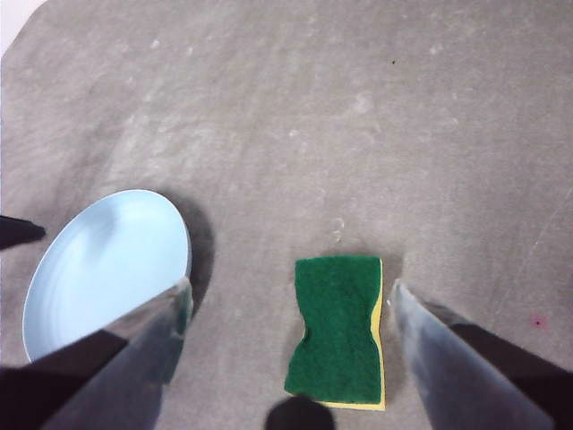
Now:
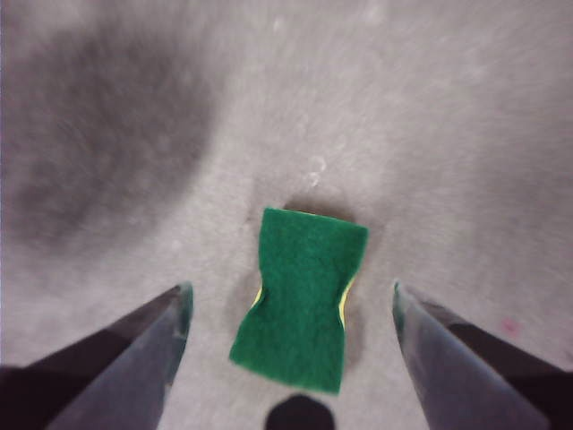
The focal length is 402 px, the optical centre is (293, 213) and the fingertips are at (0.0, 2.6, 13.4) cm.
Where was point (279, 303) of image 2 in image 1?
[318, 334]
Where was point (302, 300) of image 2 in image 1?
[334, 326]
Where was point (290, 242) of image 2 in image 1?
[318, 281]
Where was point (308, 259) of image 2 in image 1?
[334, 291]
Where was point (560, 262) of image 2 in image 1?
[566, 252]
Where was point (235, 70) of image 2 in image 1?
[267, 172]
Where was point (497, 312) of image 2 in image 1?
[520, 309]
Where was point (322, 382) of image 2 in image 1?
[364, 393]
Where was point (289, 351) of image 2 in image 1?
[331, 371]
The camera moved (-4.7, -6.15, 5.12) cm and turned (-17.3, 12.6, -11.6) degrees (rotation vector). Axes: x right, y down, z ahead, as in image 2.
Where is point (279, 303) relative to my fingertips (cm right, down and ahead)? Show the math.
In image 1: (318, 334)
Lens distortion: small
Corrected for the turn = (318, 334) rotated by (17.3, -12.6, 11.6) degrees = (218, 204)
Disparity in y = 204 - 303 = -99 px
Pixels from centre = 204 - 213 = -9 px
Depth = (focal length × move down - pixels from centre × move ahead) / disparity = (402 × (-6.15) - (-9) × 5.12) / (-99) = (-2472.3 - (-46.08)) / (-99) = -2426.22 / (-99) = 24.5 cm
Right of the camera = (x - centre x) × depth / focal length = (279 - 293) × 24.5 / 402 = -0.9 cm
Down from the camera = (y - centre y) × depth / focal length = (303 - 213) × 24.5 / 402 = 5.5 cm
Offset = (right, down, depth) - fingertips = (-0.9, 5.5, 24.5) - (0.0, 2.6, 13.4) = (-0.9, 2.9, 11.1) cm
Between the fingers? no
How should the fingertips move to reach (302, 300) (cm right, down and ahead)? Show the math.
In image 1: (334, 326)
Lens distortion: small
Corrected for the turn = (334, 326) rotated by (17.3, -12.6, 11.6) degrees = (235, 199)
Disparity in y = 199 - 300 = -101 px
Pixels from centre = 199 - 213 = -14 px
Depth = (focal length × move down - pixels from centre × move ahead) / disparity = (402 × (-6.15) - (-14) × 5.12) / (-101) = (-2472.3 - (-71.68)) / (-101) = -2400.62 / (-101) = 23.8 cm
Right of the camera = (x - centre x) × depth / focal length = (302 - 293) × 23.8 / 402 = 0.5 cm
Down from the camera = (y - centre y) × depth / focal length = (300 - 213) × 23.8 / 402 = 5.2 cm
Offset = (right, down, depth) - fingertips = (0.5, 5.2, 23.8) - (0.0, 2.6, 13.4) = (0.5, 2.6, 10.4) cm
Between the fingers? no
